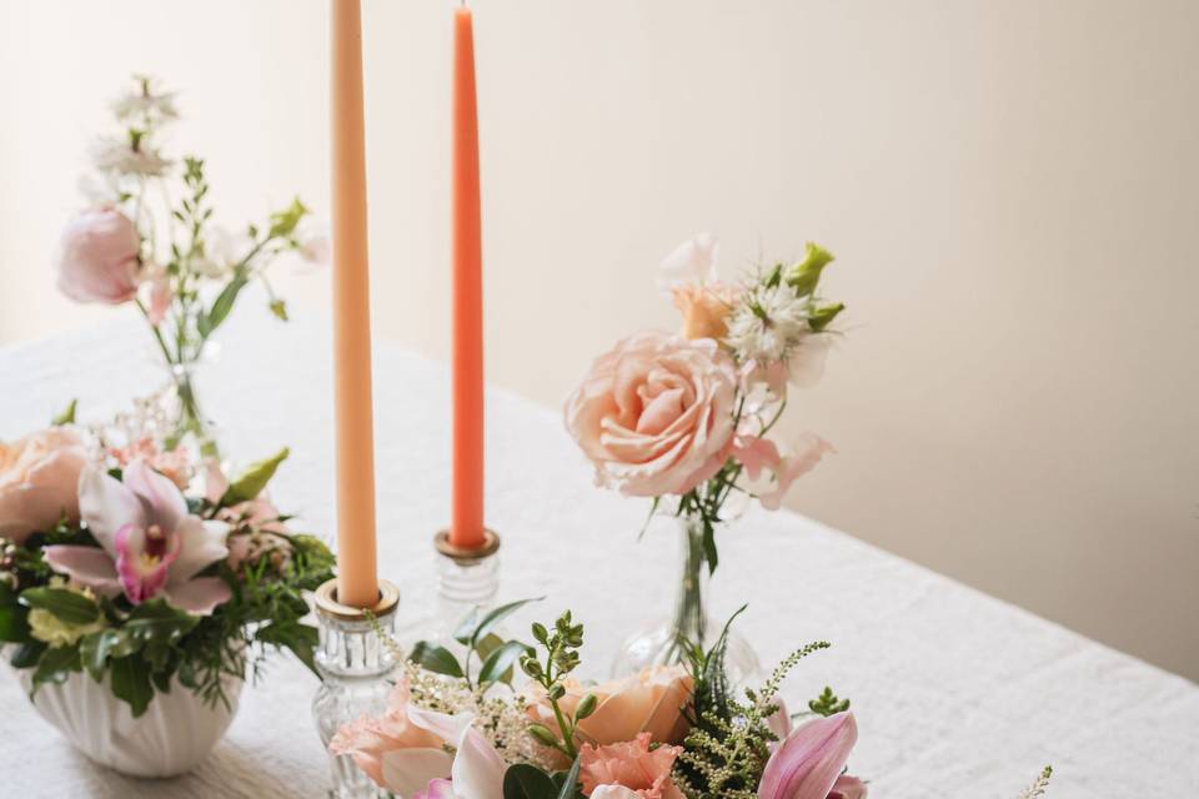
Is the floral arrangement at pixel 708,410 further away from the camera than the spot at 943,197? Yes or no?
no

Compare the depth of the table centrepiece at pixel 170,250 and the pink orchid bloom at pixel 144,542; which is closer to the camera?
pink orchid bloom

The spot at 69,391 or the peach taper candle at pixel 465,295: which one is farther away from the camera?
spot at 69,391

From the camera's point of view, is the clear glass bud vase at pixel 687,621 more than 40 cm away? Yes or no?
yes

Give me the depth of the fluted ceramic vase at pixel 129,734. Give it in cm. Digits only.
94.6

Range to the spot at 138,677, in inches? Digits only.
35.8

